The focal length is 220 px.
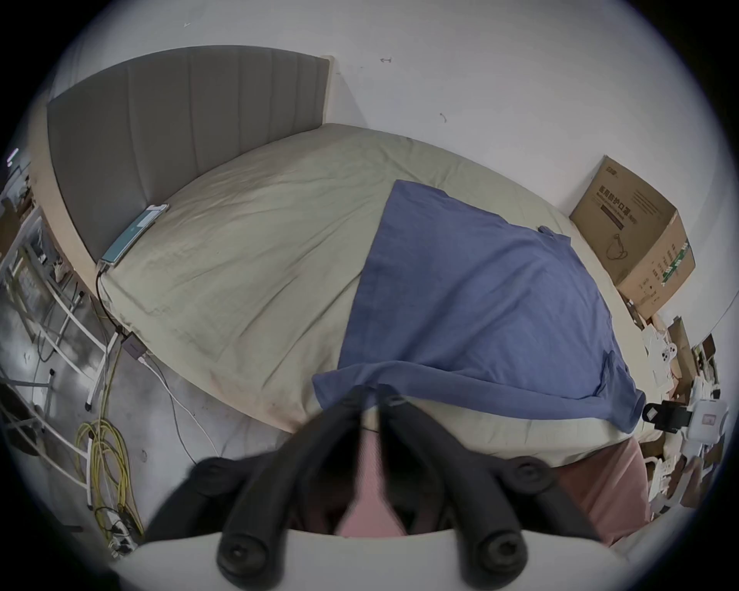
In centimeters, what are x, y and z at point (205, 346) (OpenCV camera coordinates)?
(-15.3, 4.7, 16.4)

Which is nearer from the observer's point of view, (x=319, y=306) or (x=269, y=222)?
(x=319, y=306)

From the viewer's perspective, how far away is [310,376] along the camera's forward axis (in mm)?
174

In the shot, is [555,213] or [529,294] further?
[555,213]

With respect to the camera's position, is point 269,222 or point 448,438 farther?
point 269,222

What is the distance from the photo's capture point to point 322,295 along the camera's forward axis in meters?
0.227

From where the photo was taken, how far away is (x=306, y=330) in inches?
7.89

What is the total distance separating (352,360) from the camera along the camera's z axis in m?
0.189

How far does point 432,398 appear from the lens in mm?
180

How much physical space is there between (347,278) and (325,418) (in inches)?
7.30

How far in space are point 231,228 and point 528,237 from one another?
619mm

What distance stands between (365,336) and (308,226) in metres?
0.187

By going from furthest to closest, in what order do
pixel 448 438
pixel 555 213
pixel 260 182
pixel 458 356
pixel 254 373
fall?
pixel 555 213, pixel 260 182, pixel 458 356, pixel 254 373, pixel 448 438

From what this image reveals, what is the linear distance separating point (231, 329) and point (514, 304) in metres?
0.362

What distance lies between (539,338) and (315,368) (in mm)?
303

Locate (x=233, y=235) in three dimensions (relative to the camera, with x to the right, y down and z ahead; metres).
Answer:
(-0.190, -0.086, 0.260)

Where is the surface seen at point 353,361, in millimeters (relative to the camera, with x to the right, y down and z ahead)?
(-14, 58, 189)

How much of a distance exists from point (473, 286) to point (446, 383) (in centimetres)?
15.6

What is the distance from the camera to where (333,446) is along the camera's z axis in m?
0.062

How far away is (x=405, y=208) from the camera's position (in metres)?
0.379

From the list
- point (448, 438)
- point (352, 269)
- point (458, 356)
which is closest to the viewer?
point (448, 438)

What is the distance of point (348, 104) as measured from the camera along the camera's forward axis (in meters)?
0.818

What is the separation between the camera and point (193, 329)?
0.170 meters
